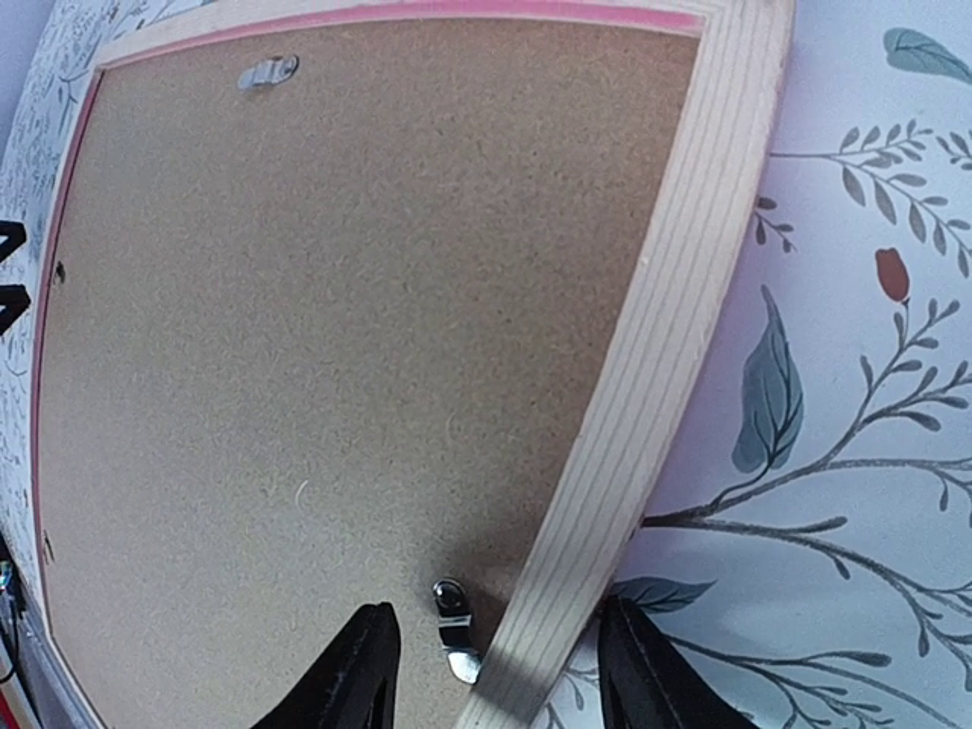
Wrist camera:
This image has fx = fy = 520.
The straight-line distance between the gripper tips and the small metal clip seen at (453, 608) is 0.6 inches.
